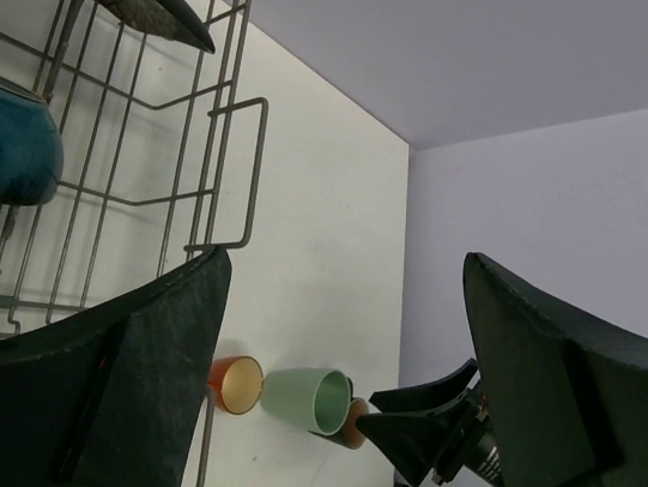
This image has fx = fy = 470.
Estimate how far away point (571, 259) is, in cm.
86.8
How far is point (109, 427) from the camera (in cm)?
8.1
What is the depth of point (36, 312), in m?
0.423
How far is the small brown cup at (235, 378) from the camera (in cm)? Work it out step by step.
Physical span ≈ 6.4 cm
Edges: (235, 356), (235, 414)
Apparent span = 414 - 356 = 58 px
Distance = focal length * physical span / apparent span = 470 * 6.4 / 58 = 51.9 cm
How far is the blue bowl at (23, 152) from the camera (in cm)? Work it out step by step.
Physical span ≈ 8.0 cm
Edges: (22, 89), (22, 204)
Apparent span = 204 - 89 = 115 px
Distance = focal length * physical span / apparent span = 470 * 8.0 / 115 = 32.7 cm
